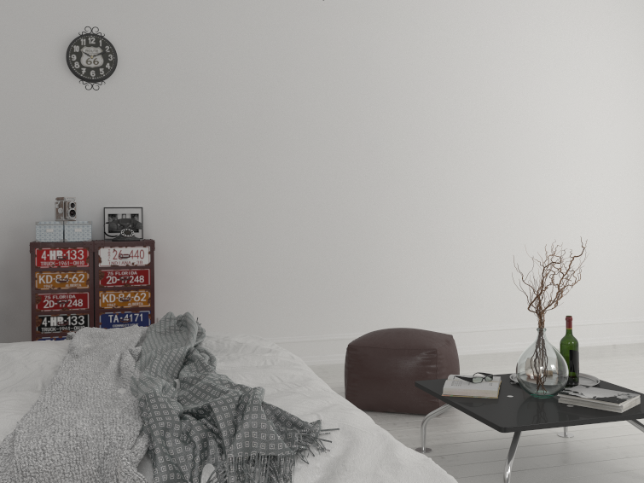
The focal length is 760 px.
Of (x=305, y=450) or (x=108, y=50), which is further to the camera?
(x=108, y=50)

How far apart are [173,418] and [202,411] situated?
10 centimetres

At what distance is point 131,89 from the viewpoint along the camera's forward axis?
5142mm

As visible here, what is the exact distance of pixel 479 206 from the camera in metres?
5.87

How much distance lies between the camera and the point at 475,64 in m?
5.83

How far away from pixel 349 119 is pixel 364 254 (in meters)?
1.01

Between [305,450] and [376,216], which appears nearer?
[305,450]

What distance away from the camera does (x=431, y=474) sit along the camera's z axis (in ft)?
6.28

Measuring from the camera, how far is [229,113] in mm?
5325

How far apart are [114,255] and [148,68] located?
1313 millimetres

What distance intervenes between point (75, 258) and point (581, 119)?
4040 mm

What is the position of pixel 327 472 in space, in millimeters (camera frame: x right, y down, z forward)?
(13, 575, 1905)

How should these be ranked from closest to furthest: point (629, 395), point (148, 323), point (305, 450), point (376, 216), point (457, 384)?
point (305, 450) → point (629, 395) → point (457, 384) → point (148, 323) → point (376, 216)

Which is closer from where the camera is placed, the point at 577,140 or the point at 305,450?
the point at 305,450

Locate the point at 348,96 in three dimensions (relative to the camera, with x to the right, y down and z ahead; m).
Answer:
(0.20, -1.07, 5.56)

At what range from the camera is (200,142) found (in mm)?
5280

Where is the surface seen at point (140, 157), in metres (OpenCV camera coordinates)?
(-1.24, -0.57, 5.17)

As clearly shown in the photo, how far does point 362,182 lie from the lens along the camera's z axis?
18.4 feet

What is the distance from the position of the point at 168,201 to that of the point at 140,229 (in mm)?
313

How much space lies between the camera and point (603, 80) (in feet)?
20.2

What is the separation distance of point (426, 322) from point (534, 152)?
1.62 m

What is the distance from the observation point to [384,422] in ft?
13.0

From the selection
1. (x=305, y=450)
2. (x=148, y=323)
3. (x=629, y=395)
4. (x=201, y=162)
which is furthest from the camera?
(x=201, y=162)
